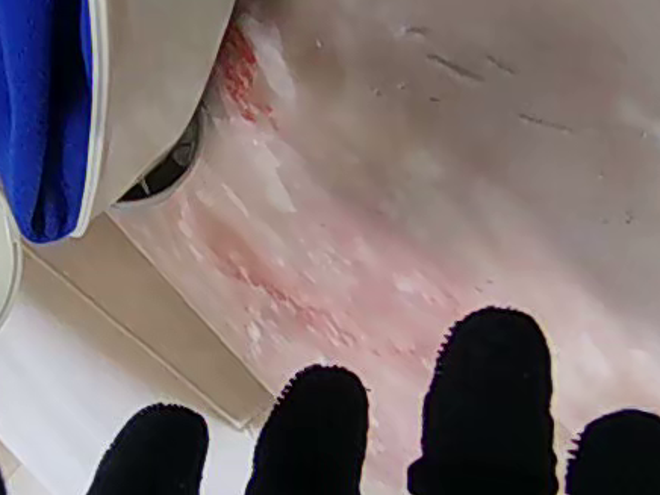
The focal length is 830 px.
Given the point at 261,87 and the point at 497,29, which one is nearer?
the point at 497,29

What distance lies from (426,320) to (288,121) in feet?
0.259

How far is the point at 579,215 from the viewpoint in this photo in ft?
0.662

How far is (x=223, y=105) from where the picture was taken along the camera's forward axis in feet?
0.928

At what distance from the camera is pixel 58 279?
482mm

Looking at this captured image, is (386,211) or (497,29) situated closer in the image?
(497,29)

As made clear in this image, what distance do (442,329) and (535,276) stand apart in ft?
0.186

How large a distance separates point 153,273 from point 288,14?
0.951 feet

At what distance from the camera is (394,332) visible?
11.99 inches

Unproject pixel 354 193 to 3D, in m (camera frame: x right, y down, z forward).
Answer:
(0.006, -0.016, 0.262)

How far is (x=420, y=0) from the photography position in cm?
19.2

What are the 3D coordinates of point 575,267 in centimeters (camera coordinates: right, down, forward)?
(5.5, 0.6, 21.4)

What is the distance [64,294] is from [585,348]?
1.098 feet

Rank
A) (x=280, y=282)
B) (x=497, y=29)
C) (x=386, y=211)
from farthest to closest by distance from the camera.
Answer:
(x=280, y=282), (x=386, y=211), (x=497, y=29)

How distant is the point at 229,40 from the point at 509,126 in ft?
0.310

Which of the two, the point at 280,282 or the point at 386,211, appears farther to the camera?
the point at 280,282

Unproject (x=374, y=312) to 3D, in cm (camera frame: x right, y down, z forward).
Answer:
(1.4, 2.3, 30.3)

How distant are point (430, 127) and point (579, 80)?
0.044m

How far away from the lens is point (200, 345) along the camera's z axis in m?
0.492

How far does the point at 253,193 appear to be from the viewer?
31.2 cm

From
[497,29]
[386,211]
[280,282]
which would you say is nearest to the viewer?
[497,29]

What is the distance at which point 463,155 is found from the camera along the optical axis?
215mm

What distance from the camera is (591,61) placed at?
0.173 m
